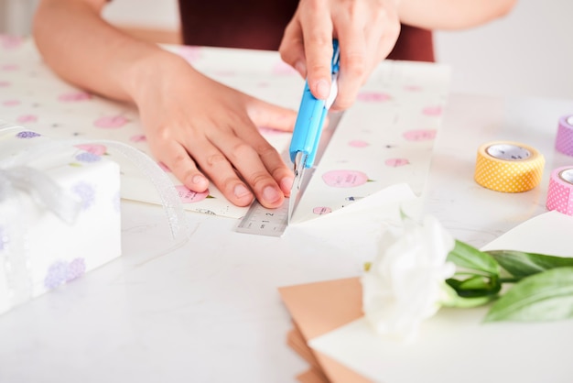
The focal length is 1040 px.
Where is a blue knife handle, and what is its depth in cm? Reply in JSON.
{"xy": [310, 119], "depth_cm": 83.3}
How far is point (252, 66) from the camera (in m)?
1.13
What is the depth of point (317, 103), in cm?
84.2
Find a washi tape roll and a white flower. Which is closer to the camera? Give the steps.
Washi tape roll: pixel (508, 167), depth ≈ 83.7 cm
White flower: pixel (407, 279), depth ≈ 61.7 cm
Depths: 61.7 < 83.7
Closer: white flower
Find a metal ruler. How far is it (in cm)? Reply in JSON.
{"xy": [280, 213], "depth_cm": 80.9}
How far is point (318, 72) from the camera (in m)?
0.85
